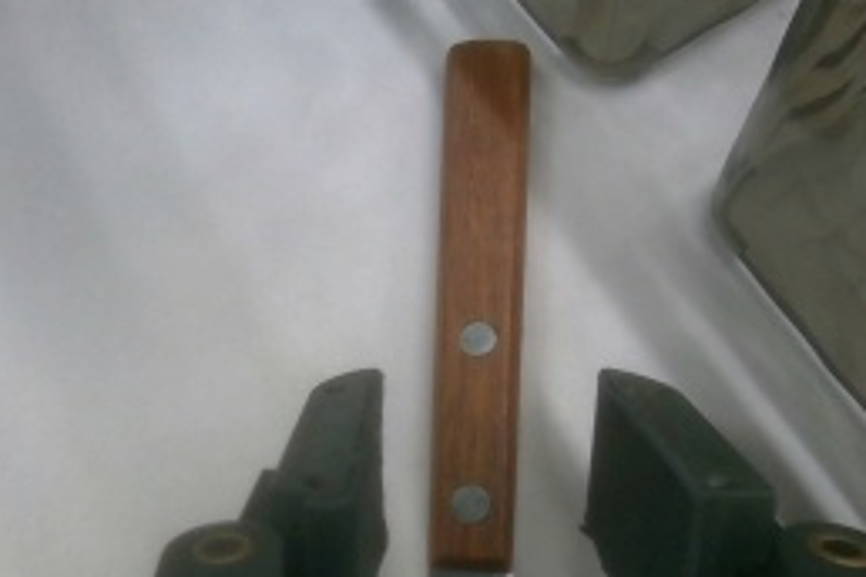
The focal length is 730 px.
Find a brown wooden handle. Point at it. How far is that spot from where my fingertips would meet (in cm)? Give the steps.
Where the fingertips would meet: at (479, 421), depth ≈ 11.2 cm
Brown wooden handle: at (488, 65), depth ≈ 13.4 cm
Ahead = object depth - fingertip depth = 13.4 - 11.2 = 2.2 cm
Right of the fingertips ≈ 0.3 cm
Down from the fingertips ≈ -6.4 cm
Total distance = sqrt(ahead^2 + right^2 + down^2) = sqrt(2.2^2 + 0.3^2 + (-6.4)^2) = 6.8 cm
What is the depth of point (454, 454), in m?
0.115
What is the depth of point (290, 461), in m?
0.079
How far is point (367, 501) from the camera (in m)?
0.080
